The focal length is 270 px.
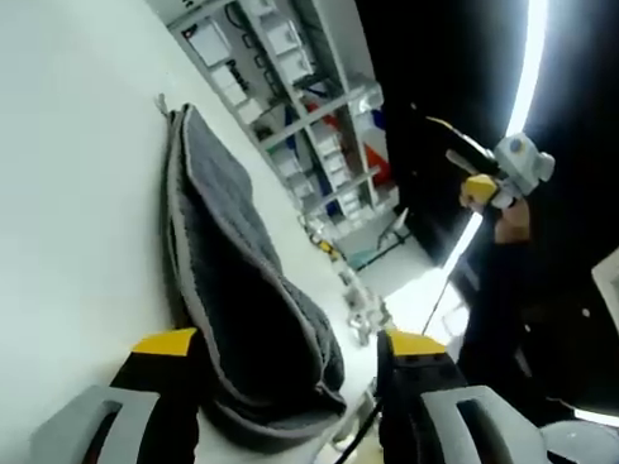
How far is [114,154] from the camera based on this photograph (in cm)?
15.1

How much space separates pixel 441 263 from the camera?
17.957 feet

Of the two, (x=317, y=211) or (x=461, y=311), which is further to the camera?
(x=461, y=311)

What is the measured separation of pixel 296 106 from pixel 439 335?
5.155 meters

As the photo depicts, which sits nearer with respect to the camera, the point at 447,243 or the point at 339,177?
the point at 339,177

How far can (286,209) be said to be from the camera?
1.068m

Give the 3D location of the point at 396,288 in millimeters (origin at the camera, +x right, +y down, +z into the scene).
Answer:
(1906, 1247, 5555)

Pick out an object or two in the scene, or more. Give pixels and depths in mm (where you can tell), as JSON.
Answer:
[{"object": "folded grey towel", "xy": [219, 240], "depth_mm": 172}, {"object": "white table", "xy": [4, 164]}]

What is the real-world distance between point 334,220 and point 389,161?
1.591 meters

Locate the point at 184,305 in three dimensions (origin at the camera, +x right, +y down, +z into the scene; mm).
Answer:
(-77, 47, 151)

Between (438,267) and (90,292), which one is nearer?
(90,292)

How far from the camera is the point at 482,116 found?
221.9cm

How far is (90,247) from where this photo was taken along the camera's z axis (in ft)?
0.322

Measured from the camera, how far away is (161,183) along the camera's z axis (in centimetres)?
20.5

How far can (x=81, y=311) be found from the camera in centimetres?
7.6

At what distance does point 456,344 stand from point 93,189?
6.205m

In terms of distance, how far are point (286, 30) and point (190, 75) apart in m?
1.614

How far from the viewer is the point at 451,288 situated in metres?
5.319
